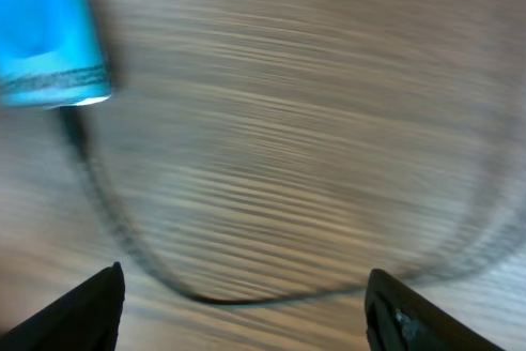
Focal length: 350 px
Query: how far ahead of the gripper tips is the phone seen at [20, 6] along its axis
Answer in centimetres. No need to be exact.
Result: ~11cm
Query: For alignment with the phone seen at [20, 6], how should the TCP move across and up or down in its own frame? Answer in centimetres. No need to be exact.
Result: 11cm left, then 7cm up
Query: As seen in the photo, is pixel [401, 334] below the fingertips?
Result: yes
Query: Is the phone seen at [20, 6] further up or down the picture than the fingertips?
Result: up
